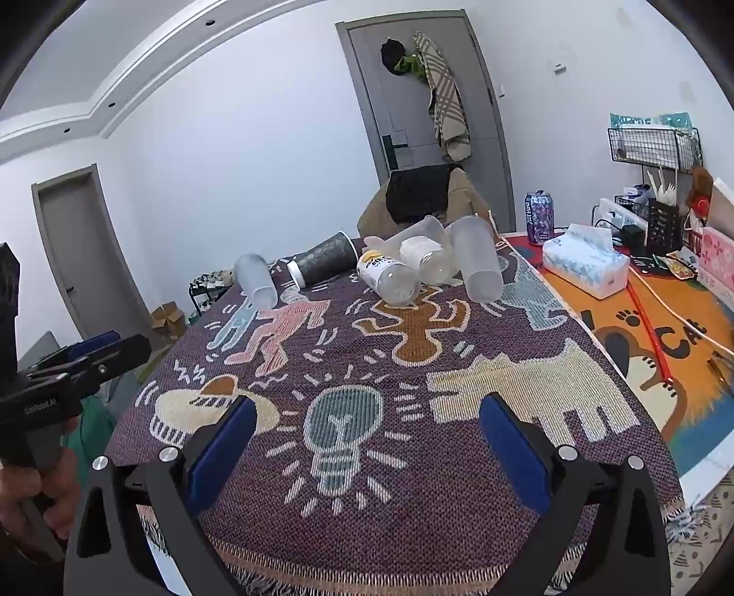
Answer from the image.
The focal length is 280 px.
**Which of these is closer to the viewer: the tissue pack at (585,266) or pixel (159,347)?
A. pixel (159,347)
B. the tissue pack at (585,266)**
B. the tissue pack at (585,266)

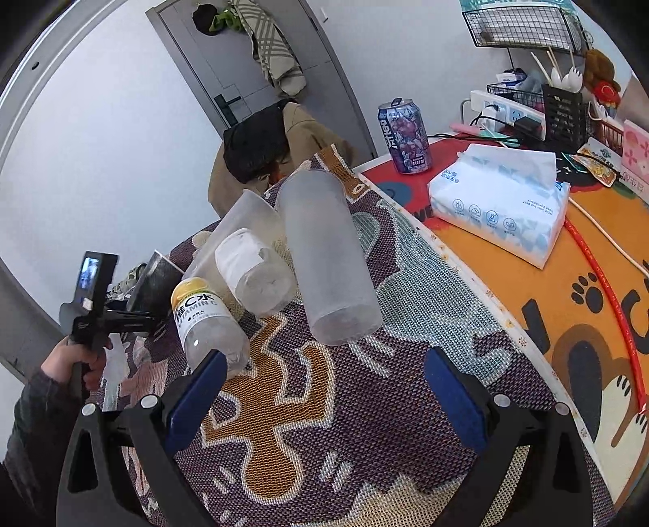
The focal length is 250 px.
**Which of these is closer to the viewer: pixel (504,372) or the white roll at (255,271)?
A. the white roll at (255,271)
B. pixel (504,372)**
B. pixel (504,372)

